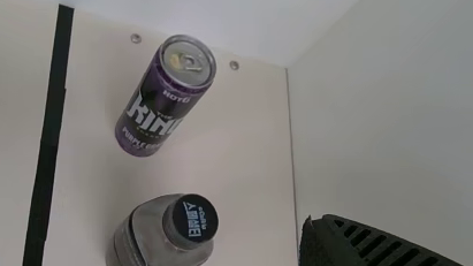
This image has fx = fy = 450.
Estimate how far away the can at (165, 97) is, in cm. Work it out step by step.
True size ≈ 5.2 cm
Endpoints: (140, 81), (187, 112)
Size in pixels = √((187 - 140)² + (112 - 81)²) = 56 px
Depth = focal length × true size / size in pixels = 450 × 5.2 / 56 = 41.8 cm
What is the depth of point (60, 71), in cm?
51.8
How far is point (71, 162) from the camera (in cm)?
49.0
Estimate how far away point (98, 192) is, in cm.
49.1
